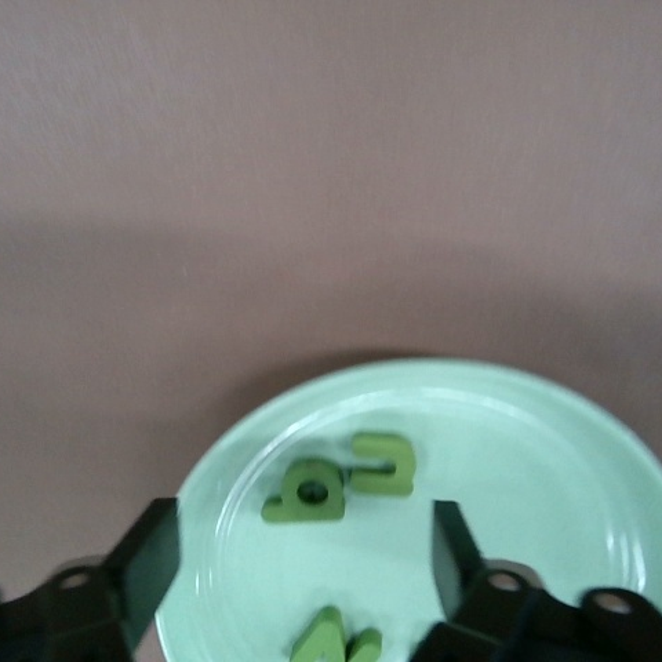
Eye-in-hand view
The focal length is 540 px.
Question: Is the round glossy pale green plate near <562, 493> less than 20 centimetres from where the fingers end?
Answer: Yes.

